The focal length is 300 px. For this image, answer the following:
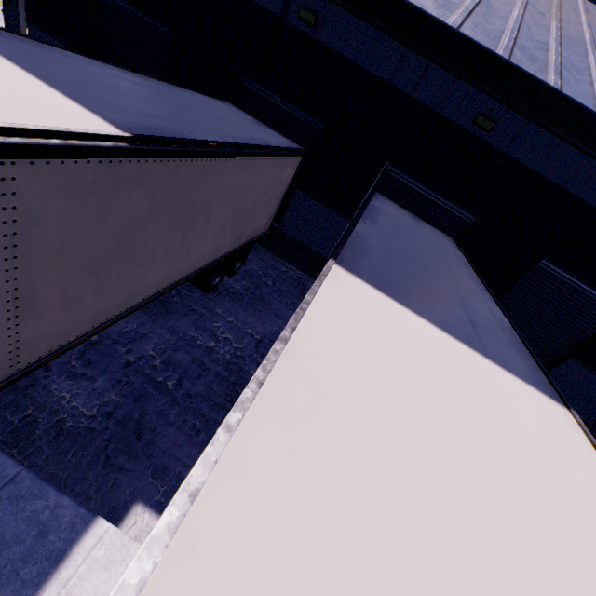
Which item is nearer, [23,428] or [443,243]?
[23,428]

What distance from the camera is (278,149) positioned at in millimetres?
6785

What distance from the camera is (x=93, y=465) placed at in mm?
4258

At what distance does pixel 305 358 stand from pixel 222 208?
15.9 ft

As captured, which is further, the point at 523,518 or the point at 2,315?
the point at 2,315

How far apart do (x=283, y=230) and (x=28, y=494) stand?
873cm

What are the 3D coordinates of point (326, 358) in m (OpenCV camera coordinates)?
(0.16, 0.35, 1.70)

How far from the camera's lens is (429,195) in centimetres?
857

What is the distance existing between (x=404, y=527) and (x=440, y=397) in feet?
3.27

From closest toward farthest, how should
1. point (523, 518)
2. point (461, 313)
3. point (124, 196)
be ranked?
point (523, 518), point (124, 196), point (461, 313)

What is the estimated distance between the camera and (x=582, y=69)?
289cm

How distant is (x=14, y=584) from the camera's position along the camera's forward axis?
2.92 meters

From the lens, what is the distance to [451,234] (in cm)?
885

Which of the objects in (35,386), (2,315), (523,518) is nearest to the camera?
(523,518)

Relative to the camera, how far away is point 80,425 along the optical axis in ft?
14.9

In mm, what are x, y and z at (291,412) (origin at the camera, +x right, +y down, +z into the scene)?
(-31, 499, 1305)

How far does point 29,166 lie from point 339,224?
8.21 meters

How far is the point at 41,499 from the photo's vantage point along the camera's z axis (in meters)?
3.41

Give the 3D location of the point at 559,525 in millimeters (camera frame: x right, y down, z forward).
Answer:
(1356, 1182, 1547)

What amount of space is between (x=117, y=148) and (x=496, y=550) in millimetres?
3928

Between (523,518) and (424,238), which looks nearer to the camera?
(523,518)

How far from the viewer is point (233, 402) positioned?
19.7ft

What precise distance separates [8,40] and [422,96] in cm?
780
